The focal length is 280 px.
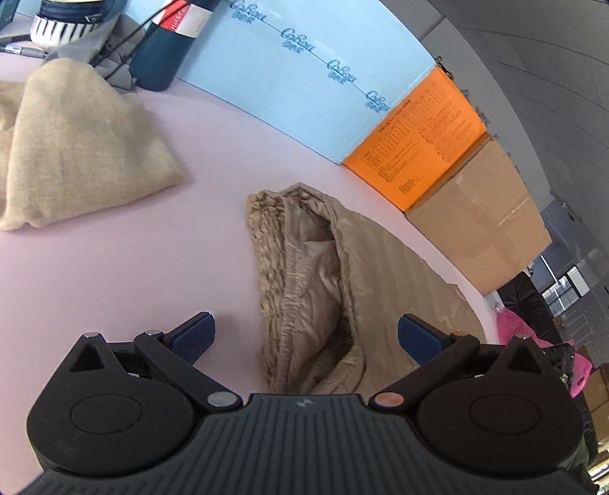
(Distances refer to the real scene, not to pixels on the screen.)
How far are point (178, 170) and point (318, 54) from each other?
0.298m

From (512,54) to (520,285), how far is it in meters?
2.762

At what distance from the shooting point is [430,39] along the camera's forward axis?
278.3 centimetres

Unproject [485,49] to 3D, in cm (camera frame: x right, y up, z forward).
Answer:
(241.2, 264.3, 252.6)

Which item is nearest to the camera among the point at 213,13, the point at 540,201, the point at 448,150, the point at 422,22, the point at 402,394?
the point at 402,394

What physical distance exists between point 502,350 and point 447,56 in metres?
4.248

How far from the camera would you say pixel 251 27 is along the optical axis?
0.312 meters

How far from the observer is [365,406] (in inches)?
2.30

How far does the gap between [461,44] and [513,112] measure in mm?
1311

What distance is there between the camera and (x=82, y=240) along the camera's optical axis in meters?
0.131

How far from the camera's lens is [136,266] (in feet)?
0.492

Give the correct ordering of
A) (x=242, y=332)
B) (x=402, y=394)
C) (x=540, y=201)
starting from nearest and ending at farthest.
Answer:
1. (x=402, y=394)
2. (x=242, y=332)
3. (x=540, y=201)

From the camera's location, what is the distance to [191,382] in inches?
2.61

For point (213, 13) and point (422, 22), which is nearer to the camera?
point (213, 13)

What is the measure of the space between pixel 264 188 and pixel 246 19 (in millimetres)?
259

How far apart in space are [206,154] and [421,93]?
0.430m

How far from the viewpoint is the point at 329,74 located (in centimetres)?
38.9

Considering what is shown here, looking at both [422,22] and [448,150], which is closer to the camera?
[448,150]

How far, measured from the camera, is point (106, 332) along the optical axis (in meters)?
0.113

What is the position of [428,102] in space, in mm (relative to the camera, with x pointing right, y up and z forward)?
(243, 287, 474)

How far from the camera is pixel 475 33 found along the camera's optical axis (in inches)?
93.53

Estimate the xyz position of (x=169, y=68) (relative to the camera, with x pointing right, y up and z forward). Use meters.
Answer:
(-0.166, 0.219, 0.271)

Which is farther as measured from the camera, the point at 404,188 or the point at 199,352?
the point at 404,188
